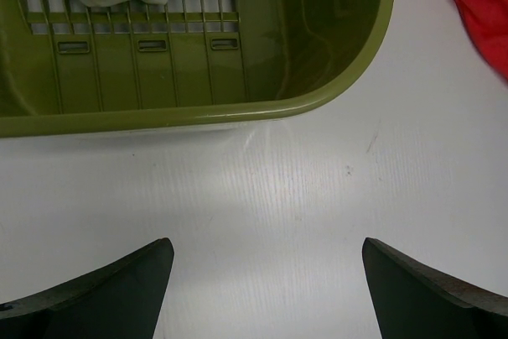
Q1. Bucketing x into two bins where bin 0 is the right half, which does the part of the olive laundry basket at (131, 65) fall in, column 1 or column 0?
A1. column 1

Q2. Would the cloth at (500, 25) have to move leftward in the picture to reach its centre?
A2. yes

